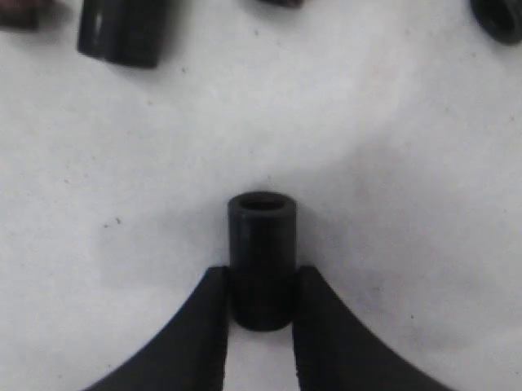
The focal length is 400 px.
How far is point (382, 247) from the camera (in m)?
0.122
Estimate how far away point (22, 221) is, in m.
0.118
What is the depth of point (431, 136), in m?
0.112
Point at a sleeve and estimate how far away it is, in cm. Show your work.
Pixel: (261, 252)
Edges: (262, 191), (262, 331)
Size in the image = 331 - 191 = 140 px
Real size: about 3.8 cm
Depth = focal length * real size / size in the image = 400 * 3.8 / 140 = 10.9 cm
